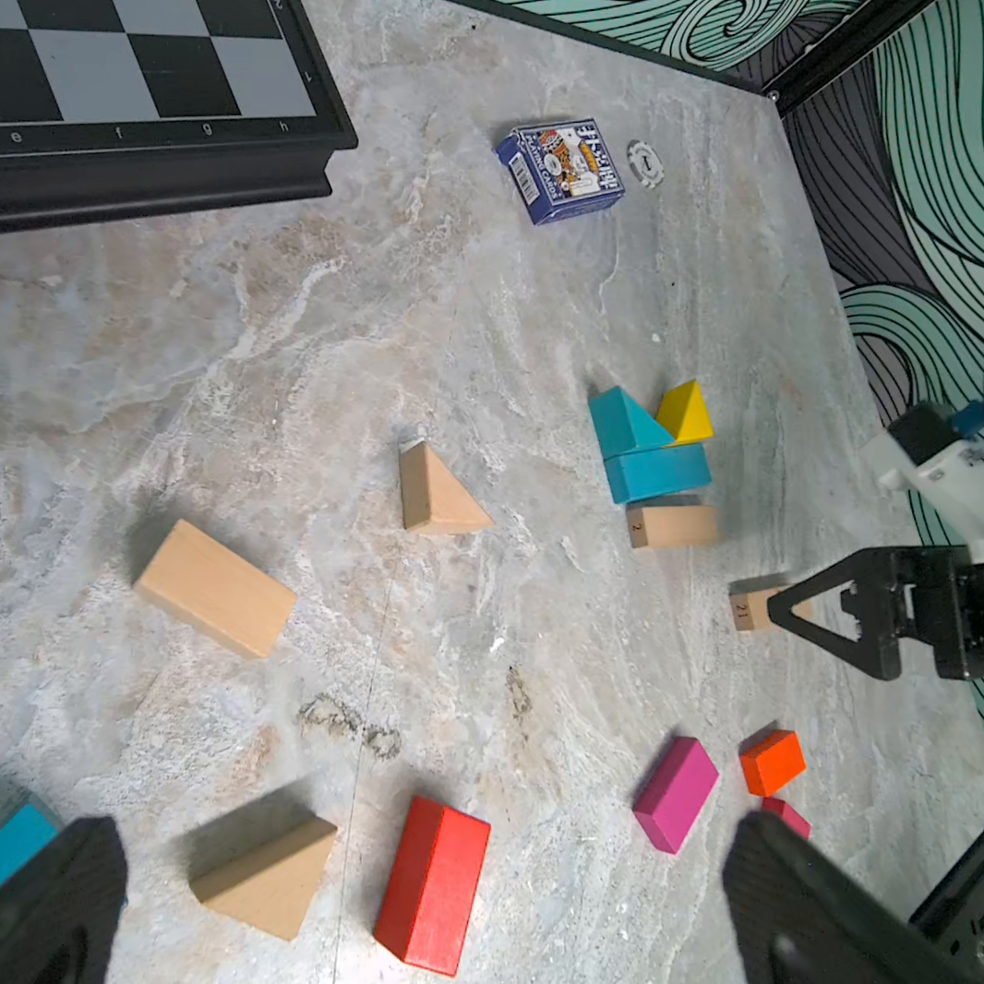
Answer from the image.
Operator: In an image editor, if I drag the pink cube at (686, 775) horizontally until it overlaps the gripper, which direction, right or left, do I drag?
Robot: Left
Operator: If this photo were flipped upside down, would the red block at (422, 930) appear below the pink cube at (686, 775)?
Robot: No
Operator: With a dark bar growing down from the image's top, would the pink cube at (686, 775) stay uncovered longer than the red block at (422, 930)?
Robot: No
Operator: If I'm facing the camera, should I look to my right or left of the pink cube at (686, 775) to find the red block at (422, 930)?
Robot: Right
